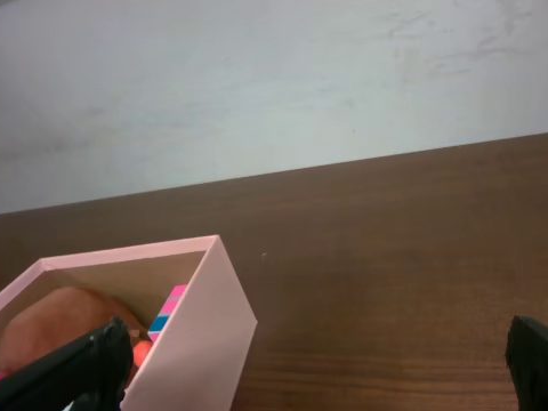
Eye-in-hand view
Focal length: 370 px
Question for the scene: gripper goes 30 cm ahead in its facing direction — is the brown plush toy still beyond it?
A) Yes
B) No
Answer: B)
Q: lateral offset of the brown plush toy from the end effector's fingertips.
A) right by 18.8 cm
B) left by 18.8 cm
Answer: B)
